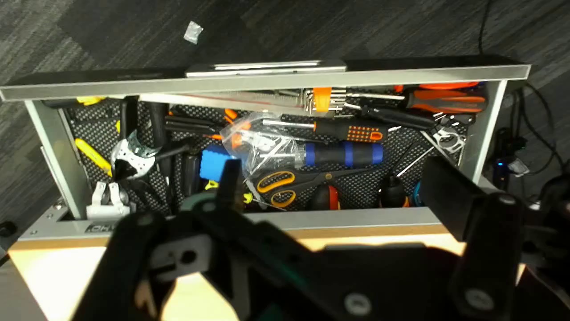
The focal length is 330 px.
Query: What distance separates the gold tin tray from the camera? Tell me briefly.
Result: I don't see any gold tin tray in this image.
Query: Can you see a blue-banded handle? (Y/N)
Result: Y
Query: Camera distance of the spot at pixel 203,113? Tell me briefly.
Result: The depth is 0.476 m.
